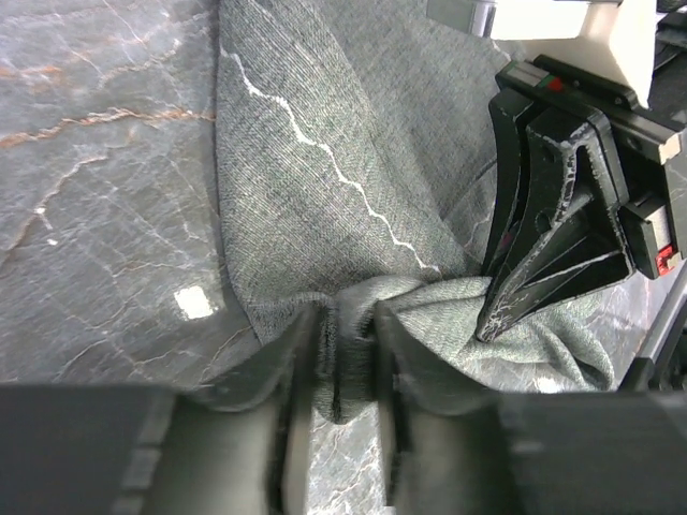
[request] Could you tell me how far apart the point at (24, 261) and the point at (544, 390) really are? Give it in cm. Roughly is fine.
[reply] Best guess: 29cm.
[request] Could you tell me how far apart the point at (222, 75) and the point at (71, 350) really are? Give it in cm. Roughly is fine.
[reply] Best guess: 11cm.
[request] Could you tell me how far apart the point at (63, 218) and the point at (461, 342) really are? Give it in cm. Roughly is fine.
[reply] Best guess: 16cm.
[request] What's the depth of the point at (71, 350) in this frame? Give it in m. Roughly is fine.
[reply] 0.12m, roughly.
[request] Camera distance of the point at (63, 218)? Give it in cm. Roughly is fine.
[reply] 13cm from the camera.
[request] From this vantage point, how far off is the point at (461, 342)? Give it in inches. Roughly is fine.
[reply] Estimated at 8in.
